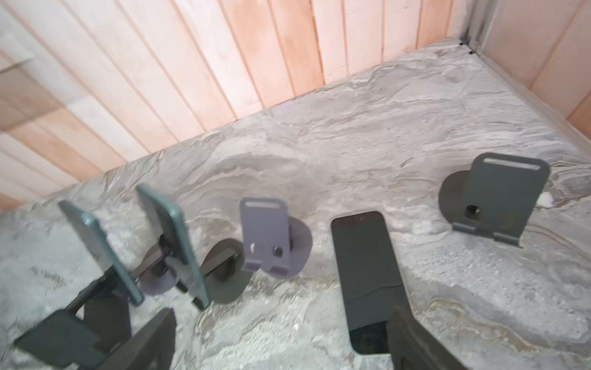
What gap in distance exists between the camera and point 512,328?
9.83 inches

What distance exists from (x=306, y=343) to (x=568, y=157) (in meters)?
0.375

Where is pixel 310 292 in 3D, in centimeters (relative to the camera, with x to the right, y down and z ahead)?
(1.7, 12.4, 30.7)

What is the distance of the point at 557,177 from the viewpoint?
0.306 m

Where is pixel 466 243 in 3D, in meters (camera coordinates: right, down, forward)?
(0.195, 0.063, 0.294)

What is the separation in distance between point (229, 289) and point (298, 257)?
0.103 m

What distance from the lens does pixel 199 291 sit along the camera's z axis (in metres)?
0.269

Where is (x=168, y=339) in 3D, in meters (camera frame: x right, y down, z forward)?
(-0.047, 0.053, 0.087)

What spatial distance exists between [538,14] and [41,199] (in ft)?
3.351

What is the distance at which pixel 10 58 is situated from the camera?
1.194ft

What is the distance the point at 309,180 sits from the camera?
388mm

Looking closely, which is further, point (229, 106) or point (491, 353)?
point (229, 106)

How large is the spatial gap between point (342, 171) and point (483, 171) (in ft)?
0.565

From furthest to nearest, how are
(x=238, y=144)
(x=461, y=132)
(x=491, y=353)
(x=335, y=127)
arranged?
1. (x=238, y=144)
2. (x=335, y=127)
3. (x=461, y=132)
4. (x=491, y=353)

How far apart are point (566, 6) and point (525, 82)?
0.362 ft

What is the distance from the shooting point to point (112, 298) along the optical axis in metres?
0.364

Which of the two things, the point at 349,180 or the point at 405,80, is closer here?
the point at 349,180

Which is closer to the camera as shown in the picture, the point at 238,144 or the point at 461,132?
the point at 461,132

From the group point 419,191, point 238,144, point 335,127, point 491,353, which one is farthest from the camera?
point 238,144

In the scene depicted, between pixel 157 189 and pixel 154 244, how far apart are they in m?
0.111

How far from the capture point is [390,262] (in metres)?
0.294

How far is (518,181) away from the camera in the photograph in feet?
0.802

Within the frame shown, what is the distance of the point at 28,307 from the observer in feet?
1.327
